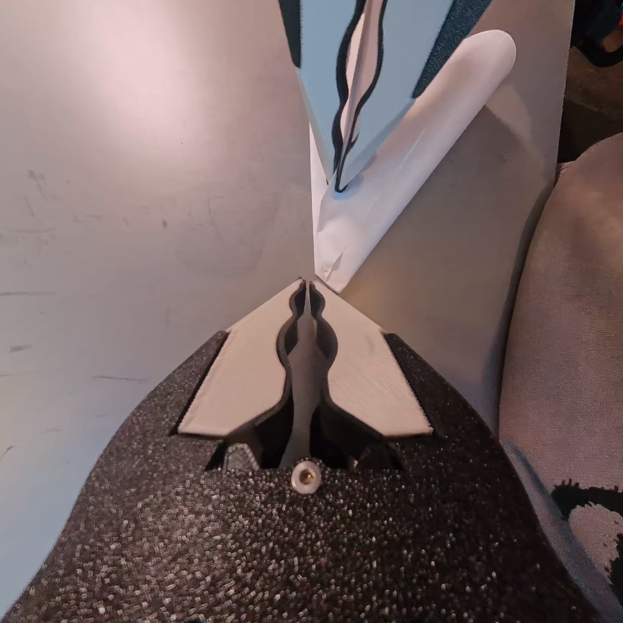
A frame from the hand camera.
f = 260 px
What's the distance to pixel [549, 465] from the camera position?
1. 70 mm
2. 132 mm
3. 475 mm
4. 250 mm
2.
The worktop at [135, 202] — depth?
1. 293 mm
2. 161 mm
2.
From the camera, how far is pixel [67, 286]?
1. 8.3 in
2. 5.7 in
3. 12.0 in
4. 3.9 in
2.
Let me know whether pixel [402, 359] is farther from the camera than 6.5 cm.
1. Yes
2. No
1.
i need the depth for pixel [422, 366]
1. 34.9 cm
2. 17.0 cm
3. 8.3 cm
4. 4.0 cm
3.
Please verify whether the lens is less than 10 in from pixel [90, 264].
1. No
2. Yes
2.
